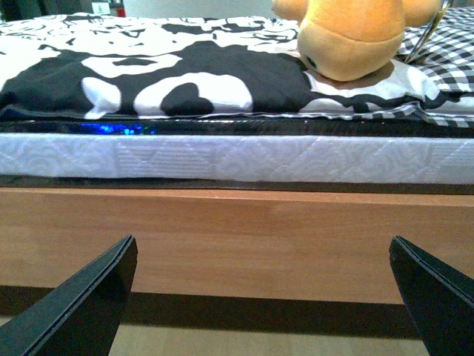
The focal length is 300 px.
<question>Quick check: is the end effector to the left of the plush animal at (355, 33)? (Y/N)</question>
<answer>Y</answer>
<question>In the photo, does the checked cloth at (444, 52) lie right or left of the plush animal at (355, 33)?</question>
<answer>right</answer>
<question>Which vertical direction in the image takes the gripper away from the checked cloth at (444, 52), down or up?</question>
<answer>down</answer>
